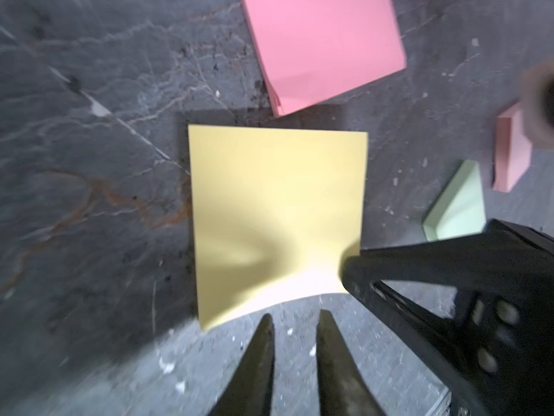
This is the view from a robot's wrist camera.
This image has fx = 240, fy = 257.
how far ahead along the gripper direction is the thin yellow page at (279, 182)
Something like 0.027m.
